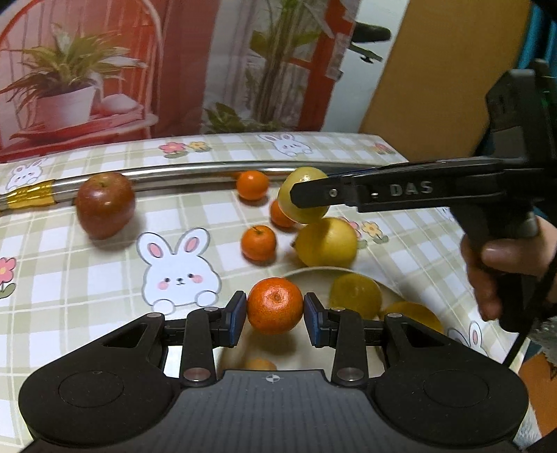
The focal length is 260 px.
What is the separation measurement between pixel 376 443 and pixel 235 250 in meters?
0.24

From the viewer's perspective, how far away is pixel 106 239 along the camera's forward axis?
0.791 feet

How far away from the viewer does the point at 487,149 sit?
21.25 inches

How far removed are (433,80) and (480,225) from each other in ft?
2.03

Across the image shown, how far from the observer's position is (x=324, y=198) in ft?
0.57

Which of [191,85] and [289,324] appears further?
[191,85]

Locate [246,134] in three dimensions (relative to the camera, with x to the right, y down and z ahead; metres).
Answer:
(-0.053, -0.196, 0.483)

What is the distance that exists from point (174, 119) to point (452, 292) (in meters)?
0.69

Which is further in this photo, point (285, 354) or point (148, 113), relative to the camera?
point (148, 113)

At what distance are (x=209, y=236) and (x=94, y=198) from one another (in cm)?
12.9

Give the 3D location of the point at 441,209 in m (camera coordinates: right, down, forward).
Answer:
(0.342, -0.053, 0.451)

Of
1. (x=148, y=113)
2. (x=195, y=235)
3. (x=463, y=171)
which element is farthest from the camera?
(x=148, y=113)

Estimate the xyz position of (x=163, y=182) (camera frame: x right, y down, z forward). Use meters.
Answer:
(-0.138, -0.066, 0.302)

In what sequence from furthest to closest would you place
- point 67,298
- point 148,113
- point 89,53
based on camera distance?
point 148,113, point 89,53, point 67,298

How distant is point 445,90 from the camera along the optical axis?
49.0 centimetres

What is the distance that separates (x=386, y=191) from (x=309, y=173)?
0.244 feet

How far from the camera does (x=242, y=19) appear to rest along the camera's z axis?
0.46 meters

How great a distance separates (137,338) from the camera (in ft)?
0.26

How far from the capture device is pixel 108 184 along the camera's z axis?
0.22 meters

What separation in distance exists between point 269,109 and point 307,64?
177 millimetres

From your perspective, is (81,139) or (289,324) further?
(81,139)

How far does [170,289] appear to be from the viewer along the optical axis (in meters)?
0.22

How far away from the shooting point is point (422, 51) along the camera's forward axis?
46.7 cm
